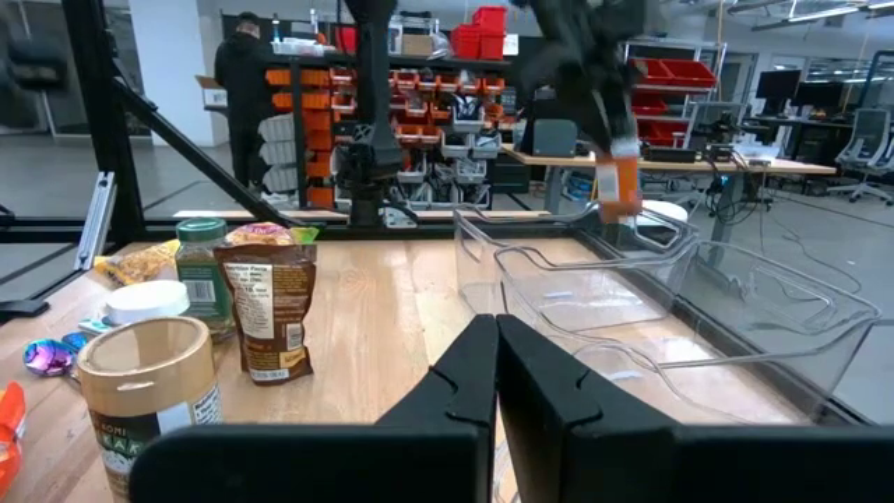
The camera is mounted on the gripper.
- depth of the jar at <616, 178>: 47.5 centimetres
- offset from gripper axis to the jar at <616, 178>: right by 16.6 centimetres and down by 3.7 centimetres
